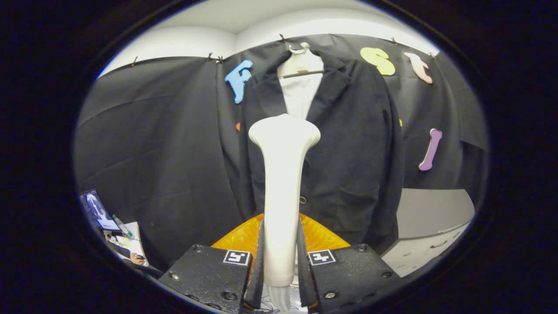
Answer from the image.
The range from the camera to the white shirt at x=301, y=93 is 30.0cm.
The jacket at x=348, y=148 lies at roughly 27.6cm from the camera.
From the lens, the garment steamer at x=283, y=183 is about 12.8cm away.
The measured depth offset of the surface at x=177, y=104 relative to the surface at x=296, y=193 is 49.9cm.
